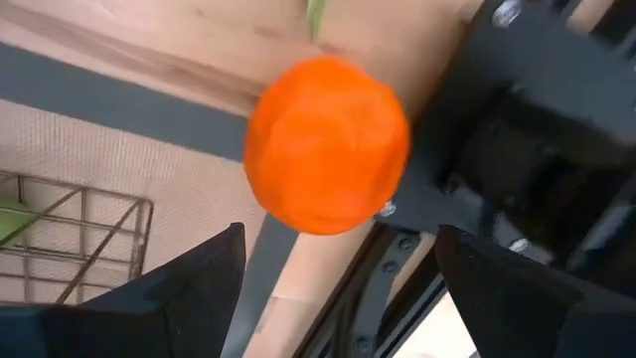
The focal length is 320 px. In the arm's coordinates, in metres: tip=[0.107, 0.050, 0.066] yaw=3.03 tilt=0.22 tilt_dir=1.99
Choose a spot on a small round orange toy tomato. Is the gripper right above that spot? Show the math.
Small round orange toy tomato: pixel (328, 144)
Spot straight below the gripper: (338, 204)
Gap right in the image ≈ -0.005 m
Gap up in the image ≈ 0.024 m
Image right, in the arm's axes = (cos(yaw), sin(yaw)) = (cos(3.03), sin(3.03)) = (-0.994, 0.111)
Image up, in the arm's axes = (-sin(yaw), cos(yaw)) = (-0.111, -0.994)
Move = gap right · image right + gap up · image up = -0.005 · (-0.994, 0.111) + 0.024 · (-0.111, -0.994) = (0.002, -0.024) m
New position = tip + move = (0.107, 0.050) + (0.002, -0.024) = (0.109, 0.026) m
Length of the move = √(0.002² + (-0.024)²) = 0.024 m
Lined up (within 0.02 m)? 0.024 ≥ 0.02, so no
